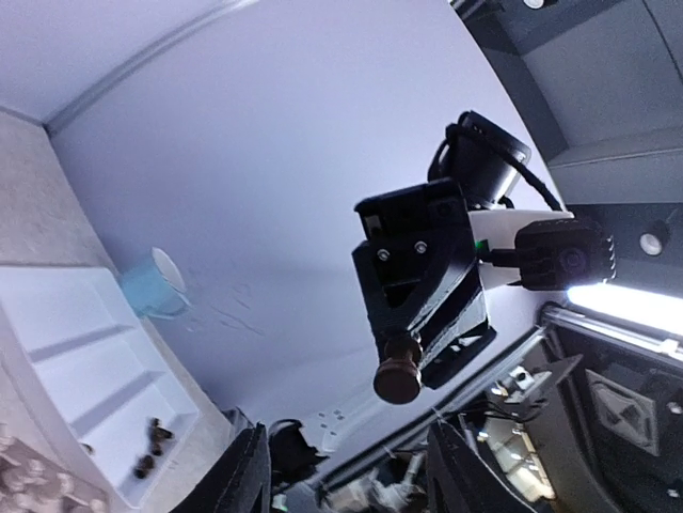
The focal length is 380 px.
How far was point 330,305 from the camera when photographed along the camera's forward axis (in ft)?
2.526

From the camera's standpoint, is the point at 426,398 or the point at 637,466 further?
the point at 637,466

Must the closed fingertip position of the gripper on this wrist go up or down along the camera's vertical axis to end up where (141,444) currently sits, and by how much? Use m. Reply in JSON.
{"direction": "down", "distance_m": 0.175}

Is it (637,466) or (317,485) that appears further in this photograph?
(637,466)

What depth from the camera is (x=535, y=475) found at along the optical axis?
13.596ft

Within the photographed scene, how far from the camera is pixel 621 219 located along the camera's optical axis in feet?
7.657

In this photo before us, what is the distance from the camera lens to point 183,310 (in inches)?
22.75

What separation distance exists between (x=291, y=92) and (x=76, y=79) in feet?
1.474

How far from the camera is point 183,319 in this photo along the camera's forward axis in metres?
0.720

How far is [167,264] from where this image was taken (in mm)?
574

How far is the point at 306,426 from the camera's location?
542mm

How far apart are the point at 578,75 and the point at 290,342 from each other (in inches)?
113.71

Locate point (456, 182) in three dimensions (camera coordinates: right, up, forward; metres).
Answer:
(0.063, 0.041, 0.199)

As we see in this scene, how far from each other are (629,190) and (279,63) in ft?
8.645

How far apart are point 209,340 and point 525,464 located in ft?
16.853

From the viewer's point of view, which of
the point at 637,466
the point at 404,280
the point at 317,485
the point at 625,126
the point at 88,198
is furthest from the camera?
the point at 637,466

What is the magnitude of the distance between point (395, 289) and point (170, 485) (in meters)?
0.399

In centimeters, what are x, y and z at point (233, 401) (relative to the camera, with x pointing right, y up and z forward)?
(-23.7, -31.1, 75.3)

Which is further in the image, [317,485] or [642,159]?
[642,159]

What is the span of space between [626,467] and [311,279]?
4277 mm

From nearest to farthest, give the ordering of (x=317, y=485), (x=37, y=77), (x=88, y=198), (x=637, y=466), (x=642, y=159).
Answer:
(x=37, y=77) < (x=88, y=198) < (x=317, y=485) < (x=642, y=159) < (x=637, y=466)

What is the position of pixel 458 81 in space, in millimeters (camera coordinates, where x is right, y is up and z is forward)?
(264, 400, 771)

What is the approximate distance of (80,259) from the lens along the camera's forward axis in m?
0.497

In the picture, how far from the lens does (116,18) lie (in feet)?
1.582

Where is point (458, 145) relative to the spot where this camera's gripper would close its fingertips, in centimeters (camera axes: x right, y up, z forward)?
(8.3, 13.1, 16.3)

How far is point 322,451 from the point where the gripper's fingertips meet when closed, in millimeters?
491

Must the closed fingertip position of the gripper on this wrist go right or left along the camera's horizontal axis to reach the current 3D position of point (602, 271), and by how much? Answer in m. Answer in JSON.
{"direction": "right", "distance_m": 0.126}
